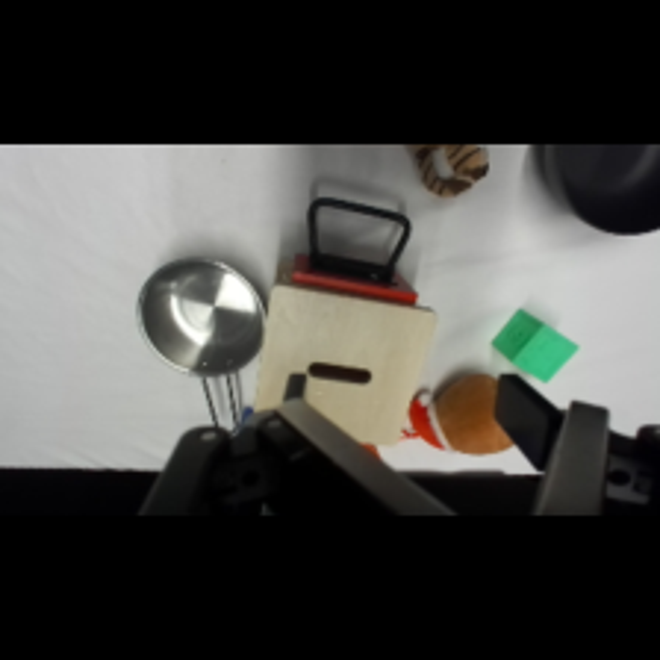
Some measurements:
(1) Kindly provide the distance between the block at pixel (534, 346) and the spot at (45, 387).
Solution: 60.1 cm
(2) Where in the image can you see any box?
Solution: (349, 360)
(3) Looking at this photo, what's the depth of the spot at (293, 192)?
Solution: It's 38.3 cm away.
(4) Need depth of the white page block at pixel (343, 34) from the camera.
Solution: I can't see the white page block here.
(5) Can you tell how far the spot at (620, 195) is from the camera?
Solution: It's 38.8 cm away.
